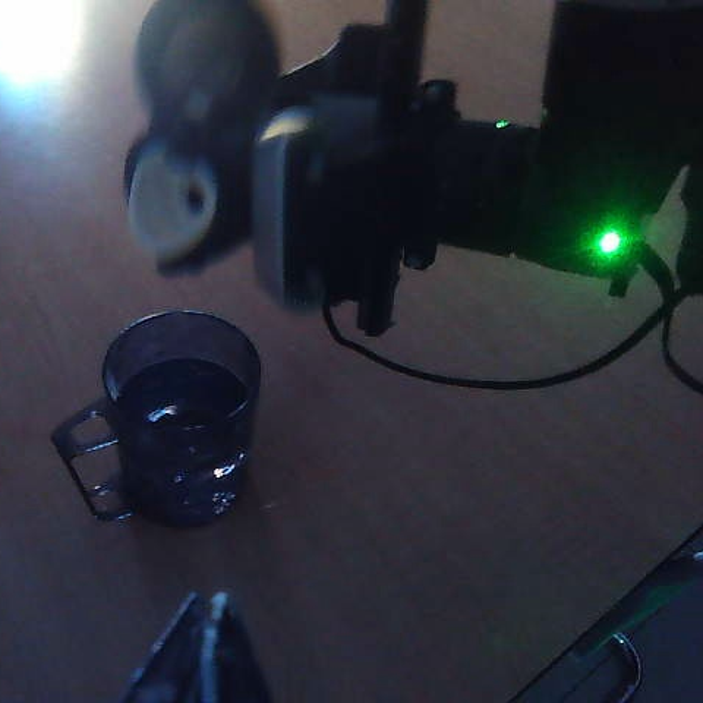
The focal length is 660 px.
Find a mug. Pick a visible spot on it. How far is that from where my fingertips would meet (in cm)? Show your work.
Where the fingertips would meet: pixel (212, 612), depth ≈ 21.8 cm
Mug: pixel (179, 399), depth ≈ 35.3 cm
Ahead = object depth - fingertip depth = 35.3 - 21.8 = 13.5 cm
Right of the fingertips ≈ -2.9 cm
Down from the fingertips ≈ -6.1 cm
Straight-line distance = √(ahead² + right² + down²) = √(13.5² + (-2.9)² + (-6.1)²) = 15.1 cm
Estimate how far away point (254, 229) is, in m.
0.283
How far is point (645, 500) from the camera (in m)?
0.411
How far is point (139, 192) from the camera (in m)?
0.295
